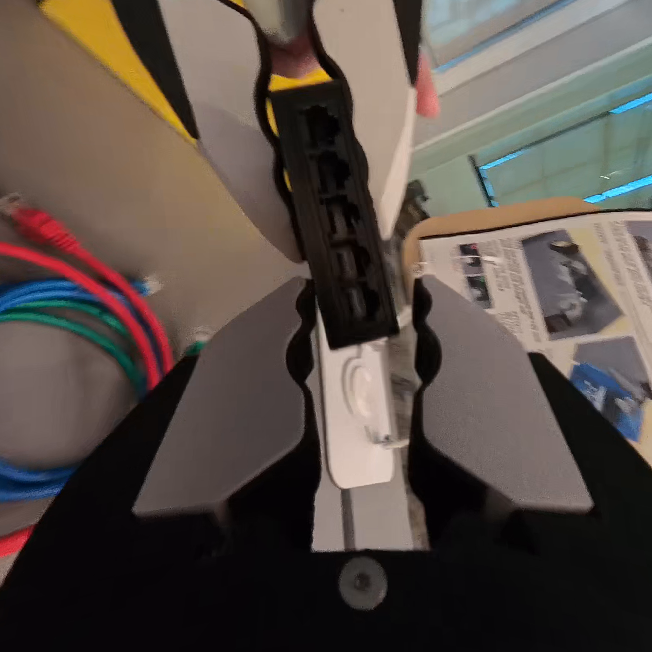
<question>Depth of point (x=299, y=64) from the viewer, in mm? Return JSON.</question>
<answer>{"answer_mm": 170}</answer>
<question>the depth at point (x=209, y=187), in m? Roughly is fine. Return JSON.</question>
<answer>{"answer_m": 0.39}</answer>
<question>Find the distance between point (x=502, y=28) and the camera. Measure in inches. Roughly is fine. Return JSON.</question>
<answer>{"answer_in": 109}</answer>
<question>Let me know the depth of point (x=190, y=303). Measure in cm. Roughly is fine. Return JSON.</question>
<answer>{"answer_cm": 34}</answer>
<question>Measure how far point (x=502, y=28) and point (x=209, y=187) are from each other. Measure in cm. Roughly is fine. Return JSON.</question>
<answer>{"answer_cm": 350}</answer>
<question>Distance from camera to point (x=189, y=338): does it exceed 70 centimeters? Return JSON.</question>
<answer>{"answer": false}</answer>
